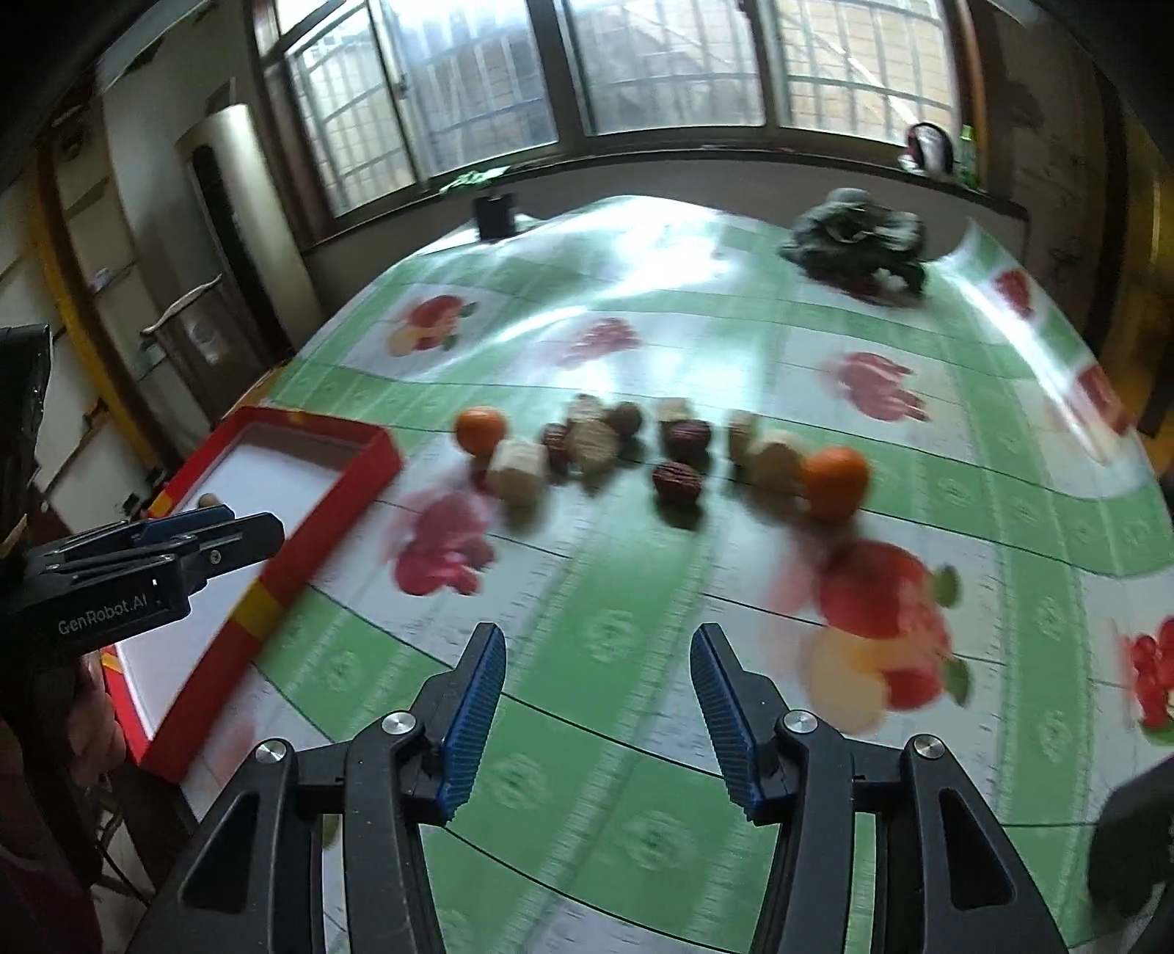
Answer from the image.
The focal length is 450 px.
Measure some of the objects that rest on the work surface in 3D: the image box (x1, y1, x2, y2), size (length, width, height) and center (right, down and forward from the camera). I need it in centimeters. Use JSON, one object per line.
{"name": "orange fruit", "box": [800, 447, 870, 522], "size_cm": [3.0, 2.5, 3.1], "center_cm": [11.0, 0.5, 18.2]}

